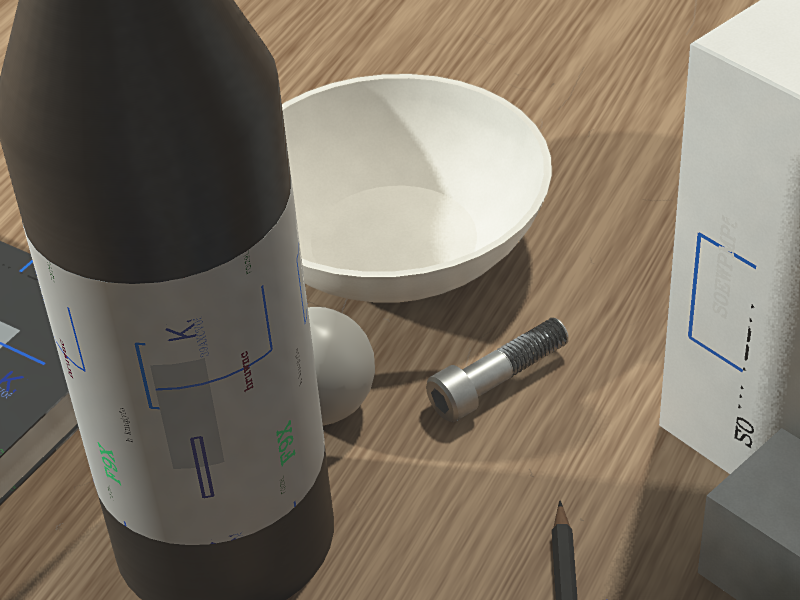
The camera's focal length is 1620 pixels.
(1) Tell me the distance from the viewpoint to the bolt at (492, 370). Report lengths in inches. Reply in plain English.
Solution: From the lens, the bolt at (492, 370) is about 23.3 inches away.
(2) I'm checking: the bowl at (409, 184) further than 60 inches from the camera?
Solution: No.
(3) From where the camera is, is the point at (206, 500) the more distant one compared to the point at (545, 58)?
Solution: No.
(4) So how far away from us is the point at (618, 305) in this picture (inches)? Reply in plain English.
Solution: The depth of the point at (618, 305) is 24.9 inches.
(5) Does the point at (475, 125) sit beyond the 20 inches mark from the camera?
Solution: Yes.
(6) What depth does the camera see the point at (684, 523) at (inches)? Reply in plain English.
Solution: As far as I can tell, the point at (684, 523) is 21.7 inches from the camera.
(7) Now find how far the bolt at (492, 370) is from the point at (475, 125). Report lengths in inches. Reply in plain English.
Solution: From the point at (475, 125) to the bolt at (492, 370) it is 5.1 inches.
